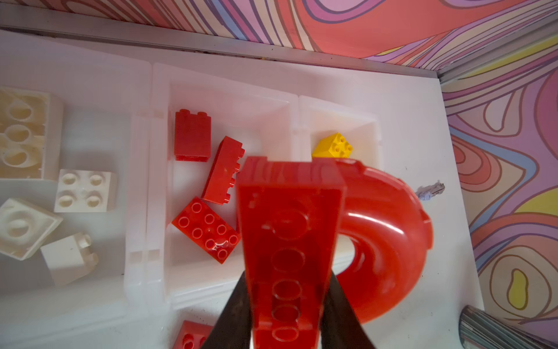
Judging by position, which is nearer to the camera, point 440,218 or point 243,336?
point 243,336

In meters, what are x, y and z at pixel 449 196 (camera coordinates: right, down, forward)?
(0.390, 0.054, 0.448)

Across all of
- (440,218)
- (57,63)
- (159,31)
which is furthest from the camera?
(440,218)

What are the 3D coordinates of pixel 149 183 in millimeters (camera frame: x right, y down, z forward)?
(-87, 7, 131)

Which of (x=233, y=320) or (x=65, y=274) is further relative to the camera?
(x=65, y=274)

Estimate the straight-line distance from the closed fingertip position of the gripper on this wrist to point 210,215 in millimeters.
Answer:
121

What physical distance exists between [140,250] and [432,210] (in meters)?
0.50

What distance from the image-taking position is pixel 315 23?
11.03 inches

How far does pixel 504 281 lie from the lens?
1.570ft

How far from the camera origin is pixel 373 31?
322 mm

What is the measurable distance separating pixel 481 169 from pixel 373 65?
38.3 centimetres

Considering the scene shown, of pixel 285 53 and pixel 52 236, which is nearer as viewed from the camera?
pixel 52 236

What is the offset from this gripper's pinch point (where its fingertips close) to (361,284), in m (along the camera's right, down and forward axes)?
(0.040, 0.002, 0.002)

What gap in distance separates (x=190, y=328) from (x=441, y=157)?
0.56 meters

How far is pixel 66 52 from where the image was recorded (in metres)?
0.12

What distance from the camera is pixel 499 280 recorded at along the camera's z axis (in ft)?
1.59

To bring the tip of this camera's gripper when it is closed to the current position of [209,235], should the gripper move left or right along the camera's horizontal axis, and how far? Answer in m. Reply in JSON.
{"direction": "left", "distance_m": 0.070}

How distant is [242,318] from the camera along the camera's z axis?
2.63 inches

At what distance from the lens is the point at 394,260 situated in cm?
8.3

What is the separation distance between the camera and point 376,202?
76mm

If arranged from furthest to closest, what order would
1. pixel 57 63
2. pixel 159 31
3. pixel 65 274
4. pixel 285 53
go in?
pixel 285 53, pixel 159 31, pixel 65 274, pixel 57 63

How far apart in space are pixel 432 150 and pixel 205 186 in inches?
18.93

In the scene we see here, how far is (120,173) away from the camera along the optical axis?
185mm

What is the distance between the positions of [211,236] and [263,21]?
258 mm

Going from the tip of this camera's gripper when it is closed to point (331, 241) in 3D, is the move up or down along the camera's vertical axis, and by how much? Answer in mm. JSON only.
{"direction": "up", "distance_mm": 31}

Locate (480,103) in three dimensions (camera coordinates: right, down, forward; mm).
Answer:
(490, -155, 476)

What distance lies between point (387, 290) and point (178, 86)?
18.1cm
